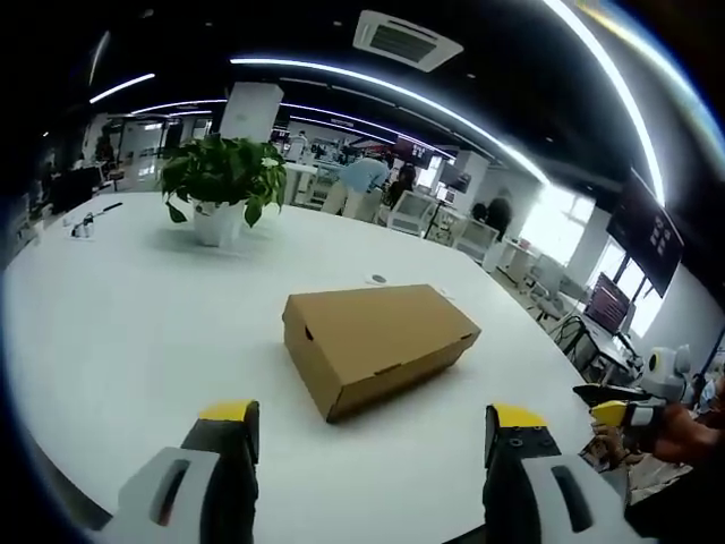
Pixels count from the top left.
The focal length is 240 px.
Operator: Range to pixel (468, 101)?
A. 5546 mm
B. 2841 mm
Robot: B.
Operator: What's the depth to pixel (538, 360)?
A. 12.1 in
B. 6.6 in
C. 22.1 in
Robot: C.
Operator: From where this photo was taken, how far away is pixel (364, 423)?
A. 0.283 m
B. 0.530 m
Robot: A.
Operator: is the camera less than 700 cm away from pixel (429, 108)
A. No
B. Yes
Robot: B.
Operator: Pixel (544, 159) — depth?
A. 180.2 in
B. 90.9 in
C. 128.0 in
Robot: C.
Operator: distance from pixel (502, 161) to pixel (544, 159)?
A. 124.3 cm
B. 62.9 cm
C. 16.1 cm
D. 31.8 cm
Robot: A.
